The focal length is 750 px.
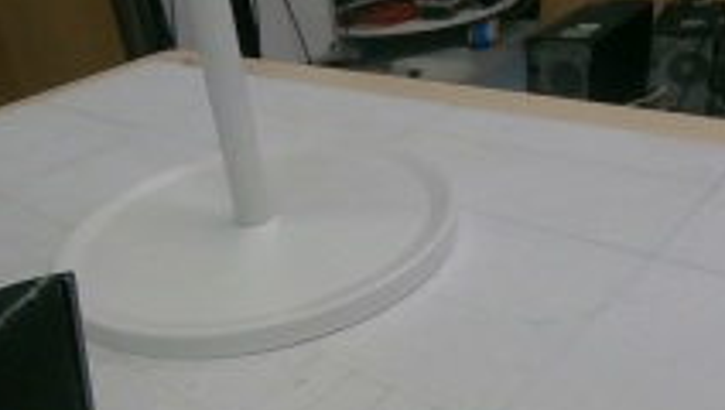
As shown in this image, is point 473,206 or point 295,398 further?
point 473,206

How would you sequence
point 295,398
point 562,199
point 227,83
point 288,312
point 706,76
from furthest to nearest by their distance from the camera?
point 706,76 → point 562,199 → point 227,83 → point 288,312 → point 295,398

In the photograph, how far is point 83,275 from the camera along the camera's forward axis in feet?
1.16

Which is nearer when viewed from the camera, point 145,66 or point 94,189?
point 94,189

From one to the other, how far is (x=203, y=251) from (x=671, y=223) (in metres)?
0.22

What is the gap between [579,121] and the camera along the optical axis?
1.579ft

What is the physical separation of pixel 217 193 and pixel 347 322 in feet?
0.47

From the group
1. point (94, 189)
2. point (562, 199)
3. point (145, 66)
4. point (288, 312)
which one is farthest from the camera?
point (145, 66)

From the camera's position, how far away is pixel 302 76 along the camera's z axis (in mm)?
659

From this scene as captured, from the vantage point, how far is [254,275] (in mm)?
335

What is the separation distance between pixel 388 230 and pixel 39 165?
1.035 ft

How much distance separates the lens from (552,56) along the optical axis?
5.680ft

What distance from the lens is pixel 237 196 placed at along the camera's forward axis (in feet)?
1.24

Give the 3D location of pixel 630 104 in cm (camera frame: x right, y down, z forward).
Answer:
(59.8, -22.2, 167.9)

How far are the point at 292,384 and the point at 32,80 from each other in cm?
198.4

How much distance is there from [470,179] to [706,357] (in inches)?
7.49

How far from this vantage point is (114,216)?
40.4 centimetres

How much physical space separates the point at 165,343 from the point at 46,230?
176 millimetres

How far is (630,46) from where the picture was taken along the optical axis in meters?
1.80

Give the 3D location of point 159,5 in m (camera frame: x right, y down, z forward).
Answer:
(-0.582, -0.568, 2.178)

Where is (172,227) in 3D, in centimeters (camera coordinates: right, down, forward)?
(-9.7, 1.2, 38.1)

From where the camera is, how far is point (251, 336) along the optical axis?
30.0 cm

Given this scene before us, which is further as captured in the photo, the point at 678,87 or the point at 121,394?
the point at 678,87
